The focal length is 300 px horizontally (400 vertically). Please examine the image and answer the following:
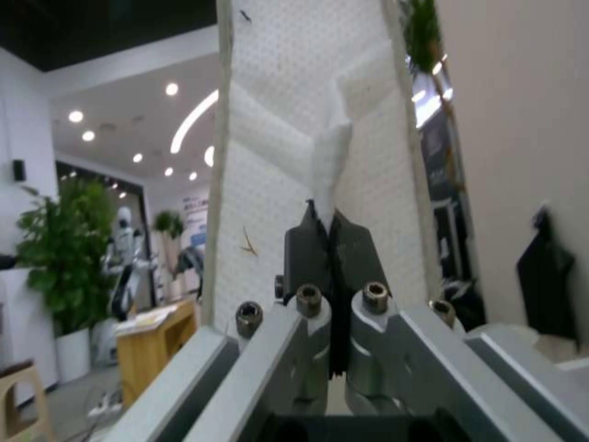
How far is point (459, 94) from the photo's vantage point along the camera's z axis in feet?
5.526

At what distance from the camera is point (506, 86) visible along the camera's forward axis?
1.323 metres

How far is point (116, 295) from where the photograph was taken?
9.846 feet

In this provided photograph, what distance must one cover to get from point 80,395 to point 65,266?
965mm

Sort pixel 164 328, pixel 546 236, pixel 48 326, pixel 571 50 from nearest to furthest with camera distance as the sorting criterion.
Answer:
pixel 571 50
pixel 546 236
pixel 164 328
pixel 48 326

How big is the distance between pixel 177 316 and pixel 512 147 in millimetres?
2201

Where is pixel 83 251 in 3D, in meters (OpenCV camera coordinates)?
(-2.051, 0.213, 2.886)

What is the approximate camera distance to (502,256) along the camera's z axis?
155.5 cm

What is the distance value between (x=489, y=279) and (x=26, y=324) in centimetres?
350.9

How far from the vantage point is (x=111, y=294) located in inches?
120.50

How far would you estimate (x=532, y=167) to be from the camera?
4.136ft

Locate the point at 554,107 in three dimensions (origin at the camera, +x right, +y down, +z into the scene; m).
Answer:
(0.965, -0.319, 1.103)

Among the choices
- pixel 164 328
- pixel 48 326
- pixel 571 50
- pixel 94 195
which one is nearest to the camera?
pixel 571 50

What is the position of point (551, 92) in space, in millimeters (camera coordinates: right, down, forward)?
(957, -362, 1105)

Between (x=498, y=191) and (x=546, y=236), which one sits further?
(x=498, y=191)

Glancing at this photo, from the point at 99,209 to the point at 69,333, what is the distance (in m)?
0.984

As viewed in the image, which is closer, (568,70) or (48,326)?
(568,70)

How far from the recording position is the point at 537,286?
1.252 meters

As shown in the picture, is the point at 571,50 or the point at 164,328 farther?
the point at 164,328

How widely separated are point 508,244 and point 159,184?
18.630 ft

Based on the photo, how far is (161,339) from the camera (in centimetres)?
203.2

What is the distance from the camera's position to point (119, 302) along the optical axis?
2918 mm

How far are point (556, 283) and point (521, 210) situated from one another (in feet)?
1.007
